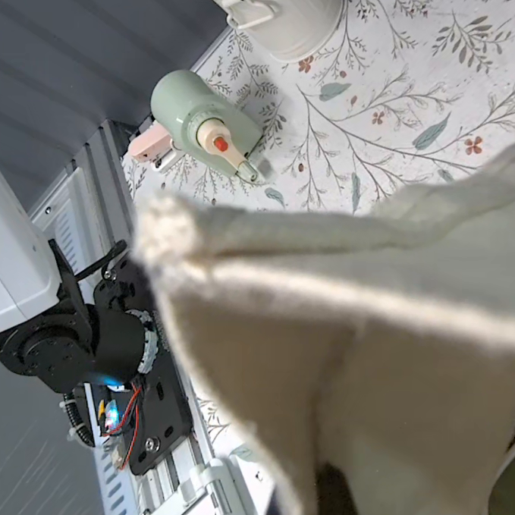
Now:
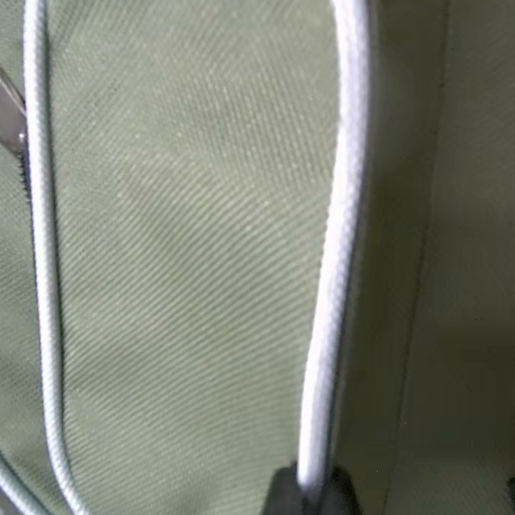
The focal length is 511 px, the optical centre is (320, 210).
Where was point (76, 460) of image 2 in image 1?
out of view
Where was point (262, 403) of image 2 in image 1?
out of view
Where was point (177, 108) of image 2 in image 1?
out of view
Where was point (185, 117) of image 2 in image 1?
out of view
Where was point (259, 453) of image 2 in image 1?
out of view
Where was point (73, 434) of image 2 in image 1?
out of view
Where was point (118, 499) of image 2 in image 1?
out of view
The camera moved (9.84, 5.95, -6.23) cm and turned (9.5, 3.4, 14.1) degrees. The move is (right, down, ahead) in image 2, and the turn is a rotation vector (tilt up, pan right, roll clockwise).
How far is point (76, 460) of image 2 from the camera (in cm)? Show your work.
Same point in image 1: out of view, so can't triangulate
Estimated depth ≈ 13.6 cm
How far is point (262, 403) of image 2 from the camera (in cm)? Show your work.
Same point in image 1: out of view, so can't triangulate
Estimated depth ≈ 10.7 cm
